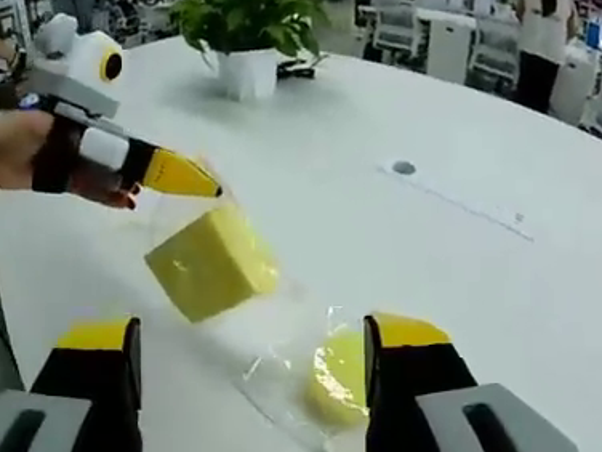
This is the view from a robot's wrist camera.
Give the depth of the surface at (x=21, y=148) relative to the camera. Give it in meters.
0.19
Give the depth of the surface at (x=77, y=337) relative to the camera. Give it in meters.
0.08
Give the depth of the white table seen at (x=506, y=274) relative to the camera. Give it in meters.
0.37
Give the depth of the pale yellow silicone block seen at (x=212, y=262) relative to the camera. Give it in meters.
0.22
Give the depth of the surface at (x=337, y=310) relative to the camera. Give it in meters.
0.34
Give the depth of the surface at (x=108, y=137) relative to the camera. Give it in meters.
0.19
